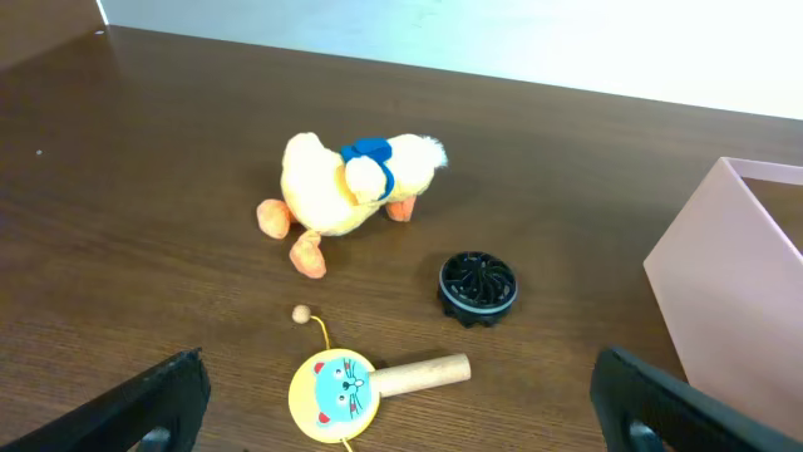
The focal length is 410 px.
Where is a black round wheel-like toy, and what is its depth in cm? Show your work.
Pixel: (478, 288)
Edge pixels: (439, 290), (517, 290)
Apparent size = 517 - 439 = 78 px
True size: about 5.1 cm
Distance = focal length * true size / apparent size = 410 * 5.1 / 78 = 26.8 cm
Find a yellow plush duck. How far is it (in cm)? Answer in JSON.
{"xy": [339, 186], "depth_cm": 28.0}
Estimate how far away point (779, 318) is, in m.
0.195
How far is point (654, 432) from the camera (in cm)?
7.4
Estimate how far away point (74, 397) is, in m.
0.218
